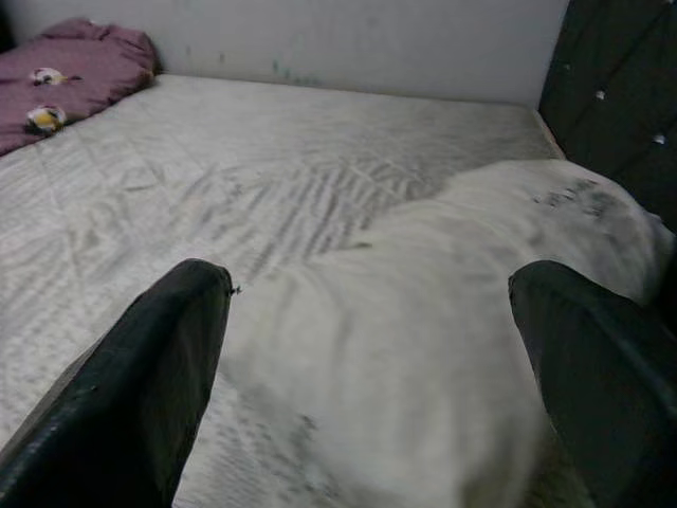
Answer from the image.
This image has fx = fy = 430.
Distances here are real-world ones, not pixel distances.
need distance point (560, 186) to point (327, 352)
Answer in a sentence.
That's roughly 39.5cm.
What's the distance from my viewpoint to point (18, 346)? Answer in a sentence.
The camera is 52.0cm from point (18, 346).
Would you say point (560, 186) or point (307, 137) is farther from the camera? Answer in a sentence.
Point (307, 137) is more distant.
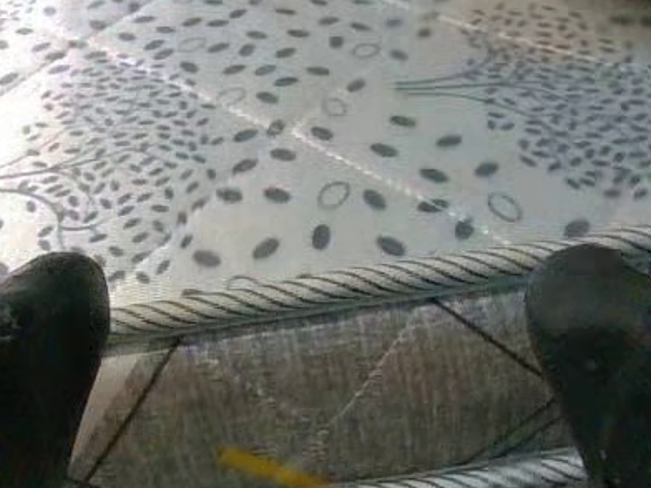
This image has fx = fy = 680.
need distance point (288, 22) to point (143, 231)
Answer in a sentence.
That's roughly 11.8cm.
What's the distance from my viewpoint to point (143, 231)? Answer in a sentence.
The camera is 19.4cm from point (143, 231).
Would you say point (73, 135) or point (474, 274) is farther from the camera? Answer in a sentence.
Point (73, 135) is more distant.
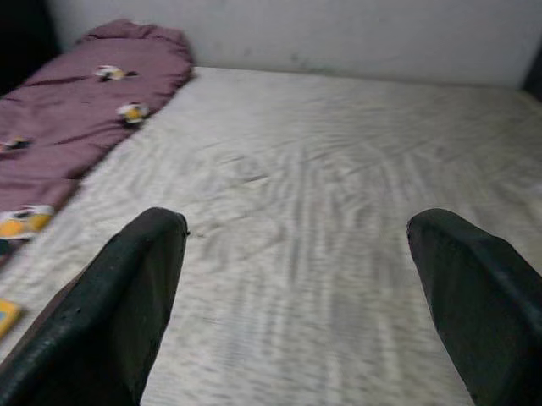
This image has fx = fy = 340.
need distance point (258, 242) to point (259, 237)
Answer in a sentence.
That's roughly 1.2cm.
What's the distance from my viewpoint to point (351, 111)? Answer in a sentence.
The camera is 103.5cm from point (351, 111).
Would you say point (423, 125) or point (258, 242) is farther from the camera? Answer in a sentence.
Point (423, 125) is more distant.
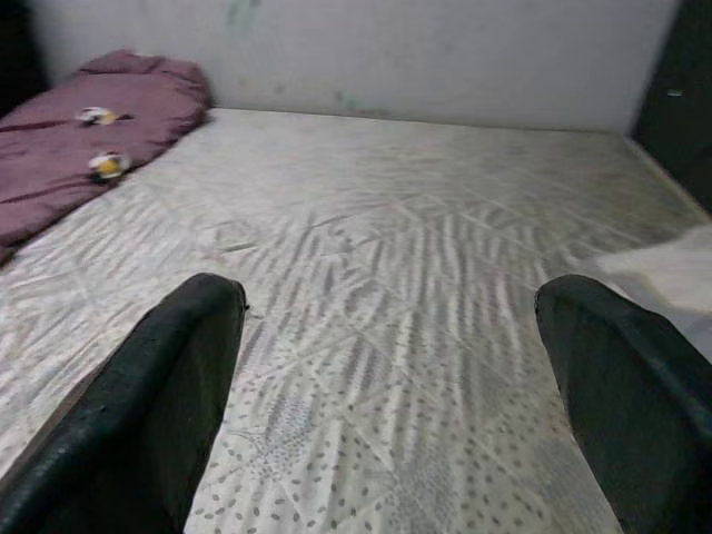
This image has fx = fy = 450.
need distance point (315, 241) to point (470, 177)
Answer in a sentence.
That's roughly 41.9cm.
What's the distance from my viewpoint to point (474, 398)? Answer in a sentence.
The camera is 52.5cm from point (474, 398).
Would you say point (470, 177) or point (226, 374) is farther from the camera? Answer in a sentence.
Point (470, 177) is more distant.
